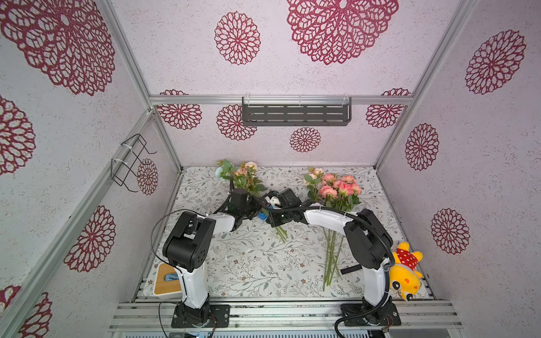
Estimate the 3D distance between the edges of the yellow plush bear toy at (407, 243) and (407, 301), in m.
0.215
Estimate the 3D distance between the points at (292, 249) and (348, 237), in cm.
41.6
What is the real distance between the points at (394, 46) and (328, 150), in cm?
53.7
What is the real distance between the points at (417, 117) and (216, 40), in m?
0.924
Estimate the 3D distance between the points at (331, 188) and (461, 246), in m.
0.532
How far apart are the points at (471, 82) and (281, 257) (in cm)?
92.1
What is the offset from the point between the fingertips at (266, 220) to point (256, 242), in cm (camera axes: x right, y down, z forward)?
-4.4, 9.7, -0.3
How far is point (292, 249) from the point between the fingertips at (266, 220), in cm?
16.8
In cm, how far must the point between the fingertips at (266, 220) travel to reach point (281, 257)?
16.9
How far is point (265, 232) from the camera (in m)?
0.973
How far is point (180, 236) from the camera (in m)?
0.524
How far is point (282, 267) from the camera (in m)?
0.870
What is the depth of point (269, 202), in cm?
89.0
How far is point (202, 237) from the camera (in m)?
0.519
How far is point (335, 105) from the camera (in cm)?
98.6
